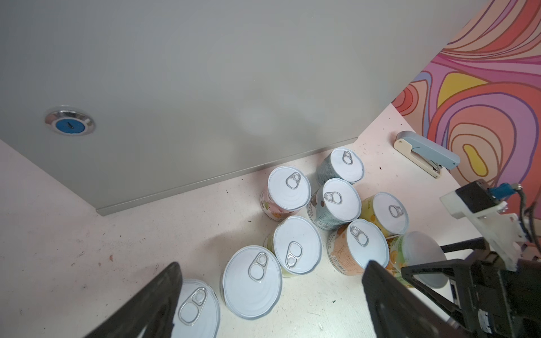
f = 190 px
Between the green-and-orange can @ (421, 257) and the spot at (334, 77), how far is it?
I'd say 281mm.
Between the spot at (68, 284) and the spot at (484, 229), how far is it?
I'd say 504mm.
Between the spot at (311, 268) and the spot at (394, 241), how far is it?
I'd say 162mm.
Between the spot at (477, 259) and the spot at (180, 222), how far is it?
I'd say 390mm.
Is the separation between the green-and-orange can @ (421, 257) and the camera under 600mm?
Yes
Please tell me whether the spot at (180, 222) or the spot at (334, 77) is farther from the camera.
It's the spot at (180, 222).
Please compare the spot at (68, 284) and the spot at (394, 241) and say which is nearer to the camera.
That would be the spot at (68, 284).
